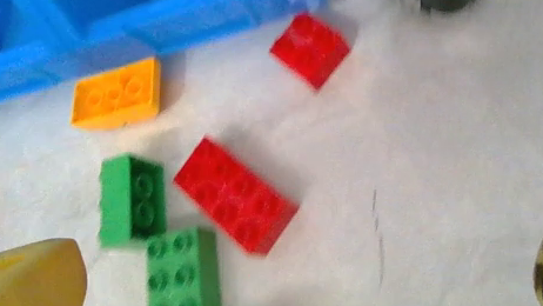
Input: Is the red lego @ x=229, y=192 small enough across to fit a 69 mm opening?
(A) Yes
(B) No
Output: A
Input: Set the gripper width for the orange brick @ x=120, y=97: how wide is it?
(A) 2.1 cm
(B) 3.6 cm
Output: B
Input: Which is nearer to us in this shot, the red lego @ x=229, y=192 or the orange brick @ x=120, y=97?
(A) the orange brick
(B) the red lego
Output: B
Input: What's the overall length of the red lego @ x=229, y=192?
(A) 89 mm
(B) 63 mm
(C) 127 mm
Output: B
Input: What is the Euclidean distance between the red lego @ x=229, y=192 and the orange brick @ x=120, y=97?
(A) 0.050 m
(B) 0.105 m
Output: B
